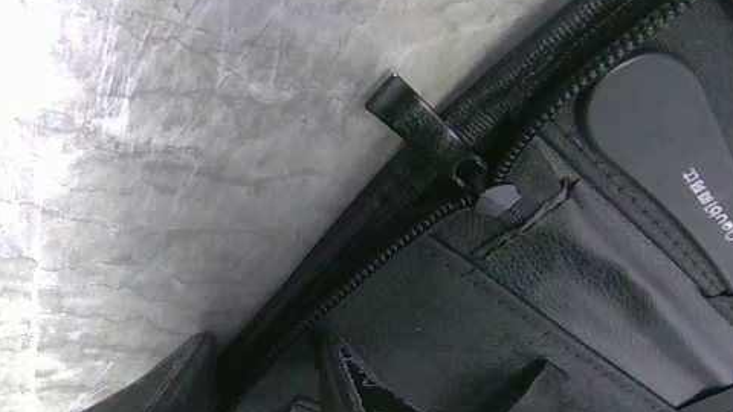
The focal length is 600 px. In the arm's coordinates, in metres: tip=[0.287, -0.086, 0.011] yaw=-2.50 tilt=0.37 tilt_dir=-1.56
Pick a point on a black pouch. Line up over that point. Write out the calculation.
Black pouch: pixel (526, 278)
Spot straight below the gripper: (264, 346)
Error right in the picture ≈ 0.069 m
Error up in the picture ≈ 0.012 m
Picture right, in the arm's axes = (cos(yaw), sin(yaw)) = (cos(-2.50), sin(-2.50)) = (-0.801, -0.598)
Picture up, in the arm's axes = (-sin(yaw), cos(yaw)) = (0.598, -0.801)
Move = error right × picture right + error up × picture up = 0.069 × (-0.801, -0.598) + 0.012 × (0.598, -0.801) = (-0.048, -0.051) m
New position = tip + move = (0.287, -0.086) + (-0.048, -0.051) = (0.239, -0.137) m
Distance to move = √((-0.048)² + (-0.051)²) = 0.070 m
Already lined up (within 0.02 m)? 0.070 ≥ 0.02, so no
